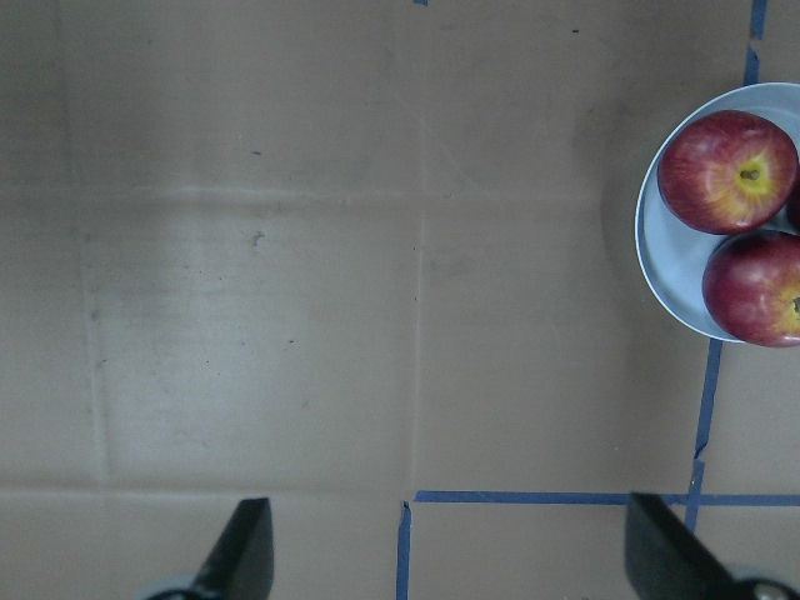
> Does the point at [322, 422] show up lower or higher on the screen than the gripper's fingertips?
higher
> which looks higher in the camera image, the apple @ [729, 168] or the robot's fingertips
the apple @ [729, 168]
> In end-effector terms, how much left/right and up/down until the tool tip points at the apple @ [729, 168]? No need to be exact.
right 0.18 m, up 0.12 m
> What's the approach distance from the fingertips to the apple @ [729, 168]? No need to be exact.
0.21 m
